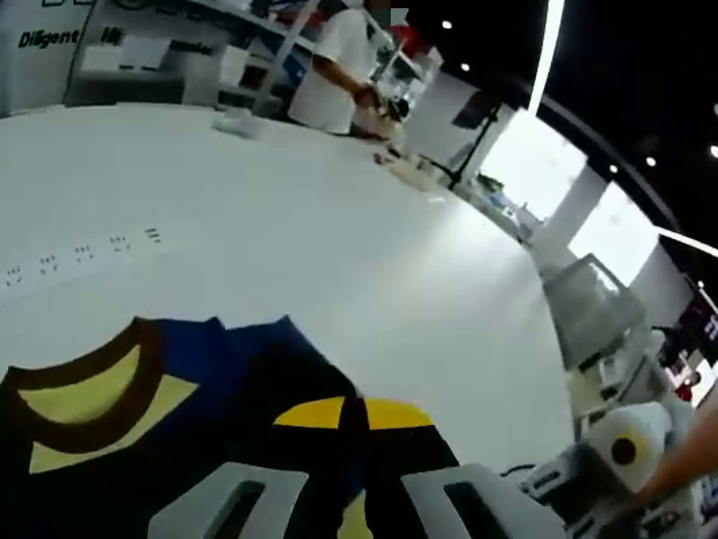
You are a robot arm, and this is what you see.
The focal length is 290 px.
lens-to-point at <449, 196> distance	144.5 cm.
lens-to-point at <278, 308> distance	26.1 cm.
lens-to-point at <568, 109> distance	331.0 cm.
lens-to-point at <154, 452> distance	10.7 cm.
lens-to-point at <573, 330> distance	73.0 cm.
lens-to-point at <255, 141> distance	63.9 cm.
